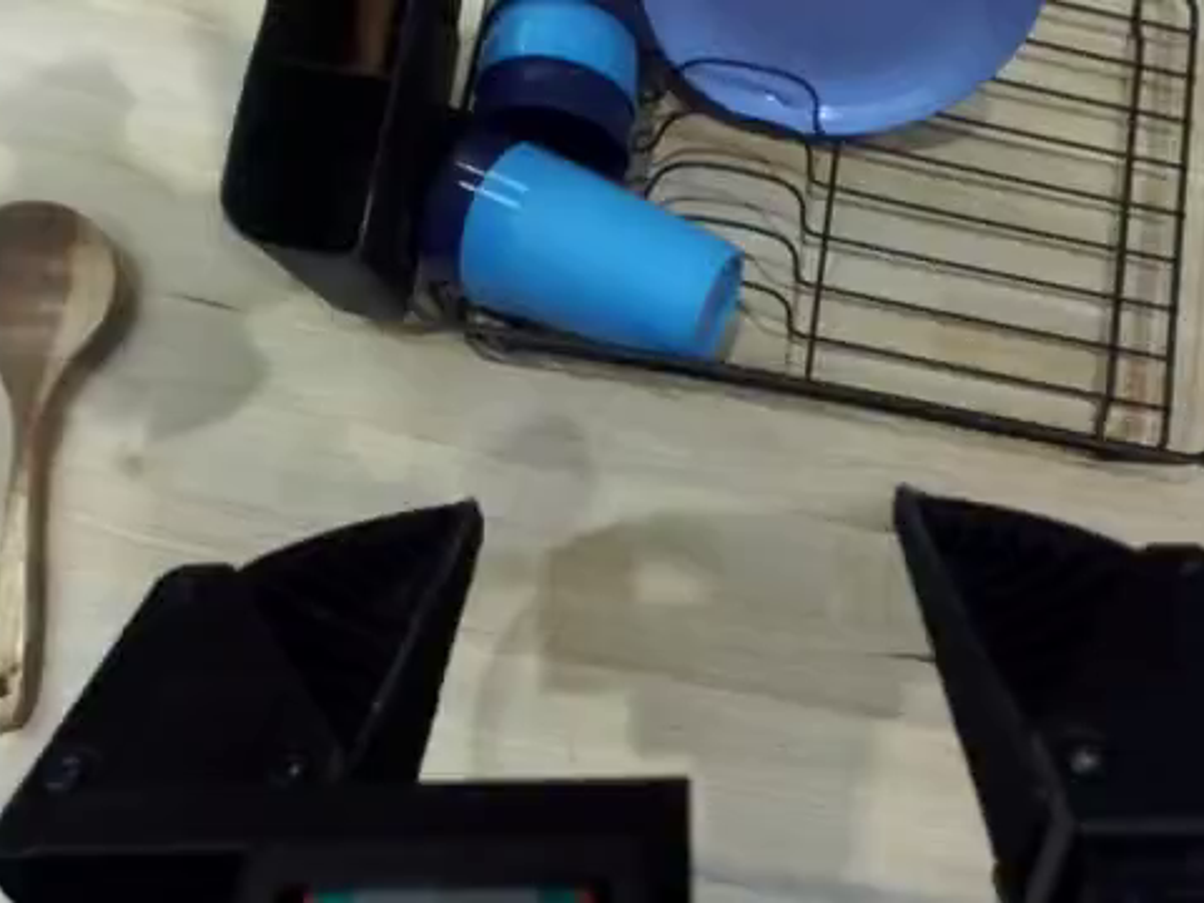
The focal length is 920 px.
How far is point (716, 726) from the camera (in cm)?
44.3
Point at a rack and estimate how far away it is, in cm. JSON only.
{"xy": [979, 292], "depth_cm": 48.7}
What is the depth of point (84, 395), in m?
0.440
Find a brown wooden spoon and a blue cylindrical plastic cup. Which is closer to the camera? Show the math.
Brown wooden spoon: pixel (38, 262), depth ~ 43.3 cm
Blue cylindrical plastic cup: pixel (560, 252), depth ~ 36.9 cm
Depths: 36.9 < 43.3
Answer: blue cylindrical plastic cup
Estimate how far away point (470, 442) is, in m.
0.452
